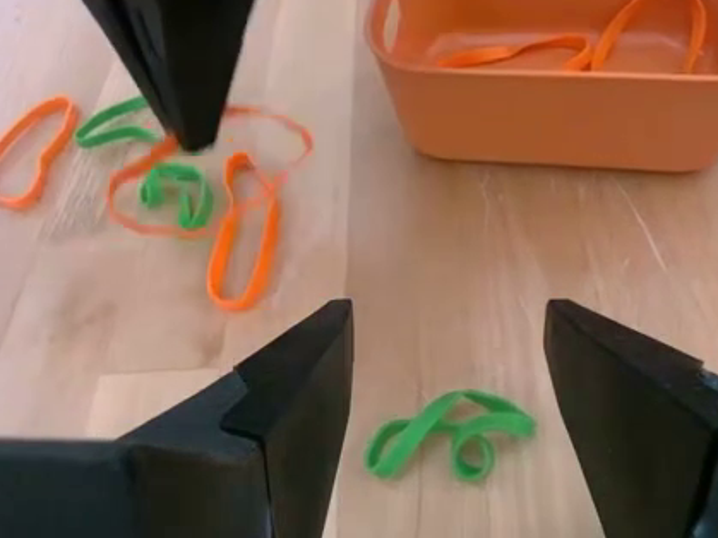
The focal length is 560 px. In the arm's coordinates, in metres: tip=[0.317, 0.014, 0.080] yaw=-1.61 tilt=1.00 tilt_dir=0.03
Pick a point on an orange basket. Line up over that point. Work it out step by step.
Orange basket: at (586, 86)
Where the gripper would land: (464, 454)
Gap right in the image ≈ 0.049 m
Gap up in the image ≈ 0.100 m
Image right, in the arm's axes = (cos(yaw), sin(yaw)) = (cos(-1.61), sin(-1.61)) = (-0.039, -0.999)
Image up, in the arm's axes = (-sin(yaw), cos(yaw)) = (0.999, -0.039)
Move = gap right · image right + gap up · image up = 0.049 · (-0.039, -0.999) + 0.100 · (0.999, -0.039) = (0.098, -0.053) m
Goal = tip + move = (0.317, 0.014) + (0.098, -0.053) = (0.415, -0.039) m
Distance to move = √(0.098² + (-0.053)²) = 0.111 m
Lined up before the move (within 0.02 m)? 0.111 ≥ 0.02, so no
